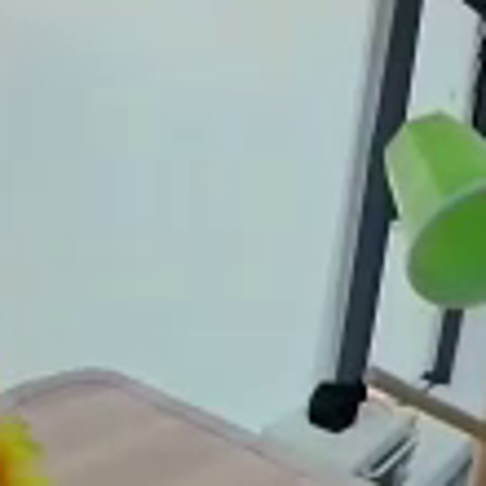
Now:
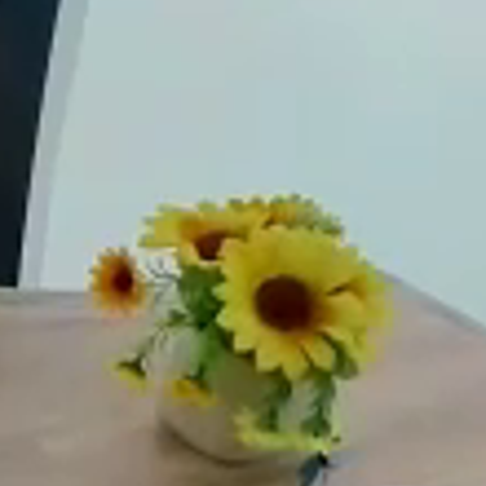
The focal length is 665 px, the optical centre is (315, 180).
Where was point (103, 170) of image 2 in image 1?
out of view
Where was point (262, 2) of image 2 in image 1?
out of view
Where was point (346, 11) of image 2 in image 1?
[54, 82]
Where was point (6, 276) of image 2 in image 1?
out of view
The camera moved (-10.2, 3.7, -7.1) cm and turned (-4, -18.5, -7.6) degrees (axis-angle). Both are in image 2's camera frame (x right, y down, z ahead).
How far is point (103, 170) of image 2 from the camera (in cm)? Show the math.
In image 1: out of view, so can't triangulate
Estimated depth ~ 98.8 cm
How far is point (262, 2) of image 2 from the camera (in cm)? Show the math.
In image 1: out of view, so can't triangulate
Estimated depth ~ 106.1 cm
